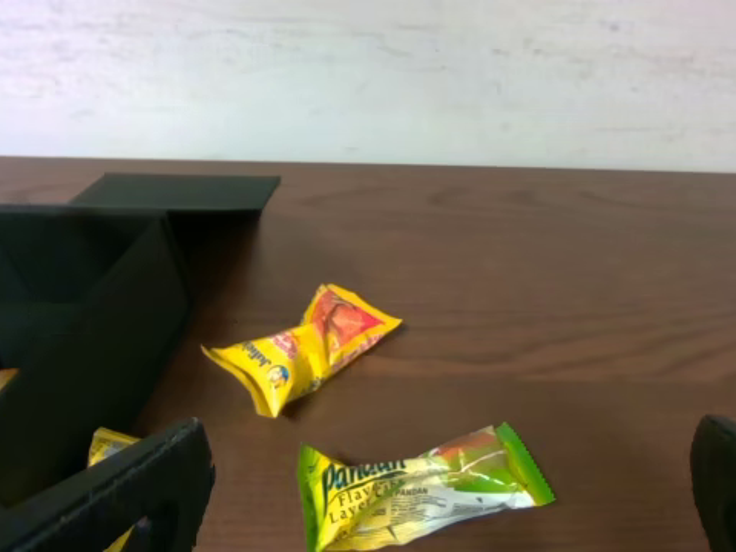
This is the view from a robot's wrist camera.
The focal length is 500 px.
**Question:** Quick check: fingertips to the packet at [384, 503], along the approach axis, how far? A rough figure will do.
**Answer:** ~94 millimeters

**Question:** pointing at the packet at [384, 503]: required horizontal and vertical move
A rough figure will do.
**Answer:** 28 millimeters to the left / 123 millimeters down

